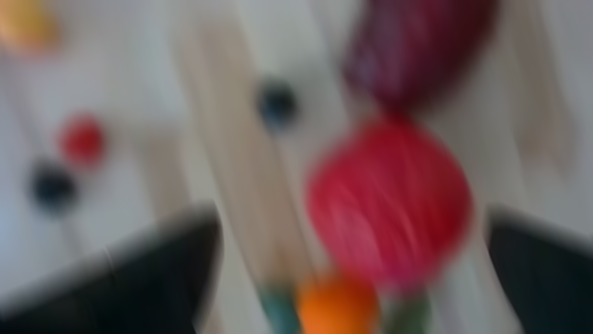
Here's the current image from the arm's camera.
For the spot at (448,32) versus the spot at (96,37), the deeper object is the spot at (96,37).
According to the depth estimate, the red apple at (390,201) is 16.1cm from the camera.
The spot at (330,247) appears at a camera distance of 18.1cm.
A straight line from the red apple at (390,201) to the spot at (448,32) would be 7.7cm long.
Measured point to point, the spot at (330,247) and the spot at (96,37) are 18.4cm apart.
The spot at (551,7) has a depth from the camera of 21.1cm.
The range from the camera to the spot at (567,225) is 22.1cm.
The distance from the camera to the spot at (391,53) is 17.1cm.
